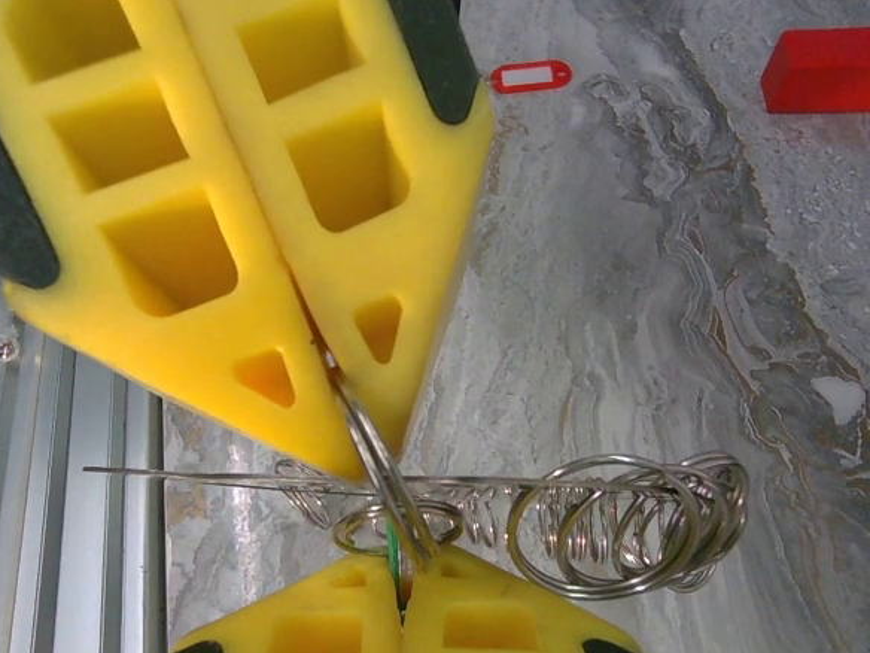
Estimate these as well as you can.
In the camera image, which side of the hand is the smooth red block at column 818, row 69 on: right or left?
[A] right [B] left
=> [A] right
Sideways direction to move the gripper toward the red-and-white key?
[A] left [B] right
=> [B] right
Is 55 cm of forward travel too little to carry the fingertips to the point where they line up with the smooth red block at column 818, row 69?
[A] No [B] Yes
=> [A] No
